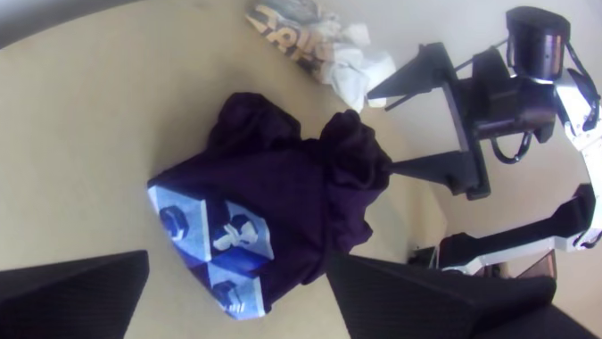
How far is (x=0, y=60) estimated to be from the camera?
20.8cm

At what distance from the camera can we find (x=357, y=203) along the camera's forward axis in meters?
0.346

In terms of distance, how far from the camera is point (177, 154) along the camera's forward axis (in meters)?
0.331

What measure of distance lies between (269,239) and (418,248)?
1.473ft

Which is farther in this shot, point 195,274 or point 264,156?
point 264,156

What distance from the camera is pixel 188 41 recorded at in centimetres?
40.3

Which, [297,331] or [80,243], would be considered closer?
[80,243]

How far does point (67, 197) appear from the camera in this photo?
232 mm

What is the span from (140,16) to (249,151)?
10.48 inches

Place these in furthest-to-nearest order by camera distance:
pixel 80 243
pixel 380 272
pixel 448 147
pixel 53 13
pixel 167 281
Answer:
1. pixel 448 147
2. pixel 53 13
3. pixel 167 281
4. pixel 80 243
5. pixel 380 272

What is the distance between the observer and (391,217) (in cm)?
58.4

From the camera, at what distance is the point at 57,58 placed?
261 millimetres

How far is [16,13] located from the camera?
0.318 metres

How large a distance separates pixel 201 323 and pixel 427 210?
0.602 metres

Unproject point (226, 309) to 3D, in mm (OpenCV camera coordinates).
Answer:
(-63, 127, 252)

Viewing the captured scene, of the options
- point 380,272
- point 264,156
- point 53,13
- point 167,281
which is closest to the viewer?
point 380,272

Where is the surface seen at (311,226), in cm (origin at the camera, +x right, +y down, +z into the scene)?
(1.3, 6.5, 35.1)

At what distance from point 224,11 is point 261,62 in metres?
0.122

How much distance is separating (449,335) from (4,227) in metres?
0.323

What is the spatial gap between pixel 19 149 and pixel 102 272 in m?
0.269

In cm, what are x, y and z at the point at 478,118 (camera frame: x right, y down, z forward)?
(17.2, -4.9, 25.6)

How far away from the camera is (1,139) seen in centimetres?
19.5

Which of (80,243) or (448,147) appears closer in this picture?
(80,243)
